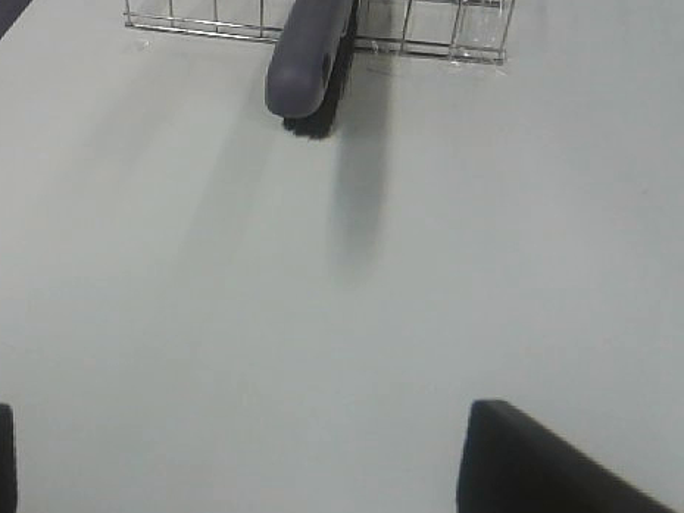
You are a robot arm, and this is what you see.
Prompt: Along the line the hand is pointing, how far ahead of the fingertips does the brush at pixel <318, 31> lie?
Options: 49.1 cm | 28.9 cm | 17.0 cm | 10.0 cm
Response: 28.9 cm

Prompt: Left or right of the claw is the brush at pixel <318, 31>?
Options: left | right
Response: right

